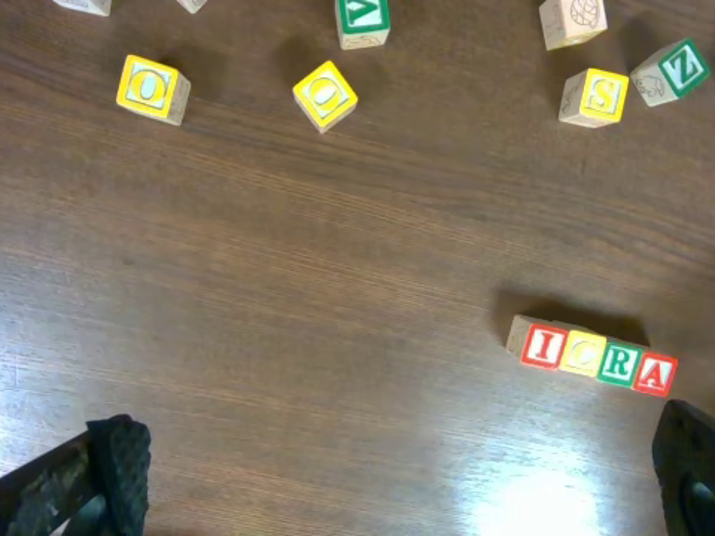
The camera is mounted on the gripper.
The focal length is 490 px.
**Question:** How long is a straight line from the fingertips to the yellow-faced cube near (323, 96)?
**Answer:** 25.4 cm

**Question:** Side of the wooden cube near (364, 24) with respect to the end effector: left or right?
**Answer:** left

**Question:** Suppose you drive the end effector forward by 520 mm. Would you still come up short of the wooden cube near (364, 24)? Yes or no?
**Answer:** no

